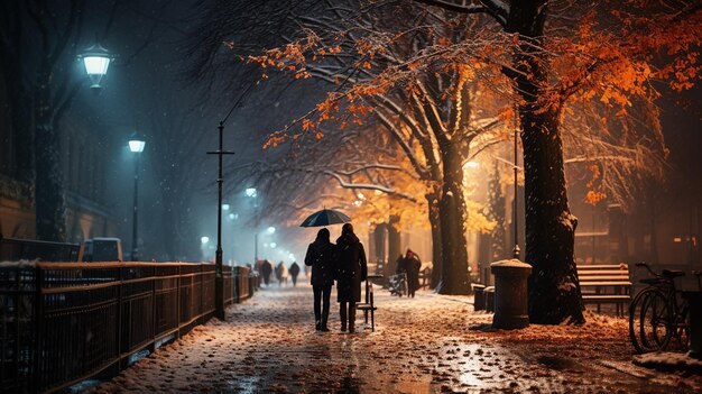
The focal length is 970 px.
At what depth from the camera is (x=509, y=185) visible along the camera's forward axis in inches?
1949

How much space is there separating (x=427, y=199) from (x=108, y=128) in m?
34.8

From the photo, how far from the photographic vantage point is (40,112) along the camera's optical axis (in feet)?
101

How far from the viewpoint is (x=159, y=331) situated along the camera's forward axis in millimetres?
14250

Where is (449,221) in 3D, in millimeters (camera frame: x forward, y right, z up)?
(33594, 3406, -856)

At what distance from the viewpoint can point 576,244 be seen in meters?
46.9

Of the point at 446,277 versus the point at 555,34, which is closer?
the point at 555,34

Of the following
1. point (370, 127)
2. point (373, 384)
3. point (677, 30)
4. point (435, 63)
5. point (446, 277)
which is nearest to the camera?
point (373, 384)

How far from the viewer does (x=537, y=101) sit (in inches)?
691

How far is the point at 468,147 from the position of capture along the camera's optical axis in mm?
33750

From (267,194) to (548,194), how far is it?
21.5 m

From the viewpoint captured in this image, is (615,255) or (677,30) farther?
(615,255)

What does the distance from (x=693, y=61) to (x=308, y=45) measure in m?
7.68

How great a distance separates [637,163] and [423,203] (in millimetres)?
10822

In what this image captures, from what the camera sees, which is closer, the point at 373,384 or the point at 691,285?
the point at 373,384

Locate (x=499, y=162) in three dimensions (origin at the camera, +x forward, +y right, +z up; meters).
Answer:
(41.09, 6.31, 1.48)

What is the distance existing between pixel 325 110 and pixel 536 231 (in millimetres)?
4787

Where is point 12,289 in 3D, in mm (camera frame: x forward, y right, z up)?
(8305, -2901, -789)

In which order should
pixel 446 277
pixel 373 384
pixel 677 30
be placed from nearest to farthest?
pixel 373 384 < pixel 677 30 < pixel 446 277

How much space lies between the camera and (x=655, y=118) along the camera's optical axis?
21.9m

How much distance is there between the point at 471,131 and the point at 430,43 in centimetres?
511

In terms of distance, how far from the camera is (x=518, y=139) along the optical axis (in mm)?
30625

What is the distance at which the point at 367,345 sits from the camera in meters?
15.5
